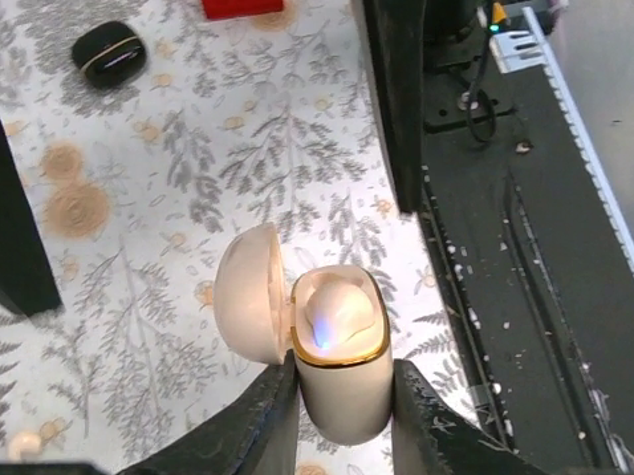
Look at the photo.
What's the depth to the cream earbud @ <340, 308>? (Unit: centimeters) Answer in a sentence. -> From where the picture was taken, the cream earbud @ <340, 308> is about 12.6cm away.
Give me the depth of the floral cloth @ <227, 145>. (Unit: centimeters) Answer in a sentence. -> The floral cloth @ <227, 145> lies at roughly 42.3cm from the camera.
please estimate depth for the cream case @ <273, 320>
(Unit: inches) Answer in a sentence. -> From the viewpoint of this photo, the cream case @ <273, 320> is 4.8in away.
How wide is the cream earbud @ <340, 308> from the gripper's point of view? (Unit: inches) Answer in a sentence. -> The physical width of the cream earbud @ <340, 308> comes out to 0.6in.
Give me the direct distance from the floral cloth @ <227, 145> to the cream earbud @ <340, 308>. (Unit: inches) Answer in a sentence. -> A straight line from the floral cloth @ <227, 145> to the cream earbud @ <340, 308> would be 13.0in long.
